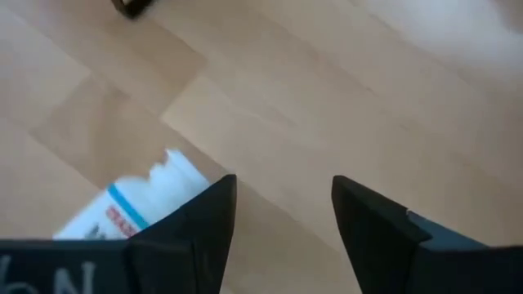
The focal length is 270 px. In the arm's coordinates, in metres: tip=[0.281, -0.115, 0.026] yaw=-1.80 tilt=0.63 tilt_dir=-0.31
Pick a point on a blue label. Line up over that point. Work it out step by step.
Blue label: at (140, 203)
Spot straight below the gripper: (276, 198)
Error right in the image ≈ -0.071 m
Error up in the image ≈ -0.003 m
Image right, in the arm's axes = (cos(yaw), sin(yaw)) = (cos(-1.80), sin(-1.80)) = (-0.227, -0.974)
Image up, in the arm's axes = (-sin(yaw), cos(yaw)) = (0.974, -0.227)
Move = error right × image right + error up × image up = -0.071 × (-0.227, -0.974) + (-0.003) × (0.974, -0.227) = (0.013, 0.070) m
New position = tip + move = (0.281, -0.115) + (0.013, 0.070) = (0.294, -0.045) m
Distance to move = √(0.013² + 0.070²) = 0.071 m
Lined up before moving (within 0.02 m)? 0.071 ≥ 0.02, so no
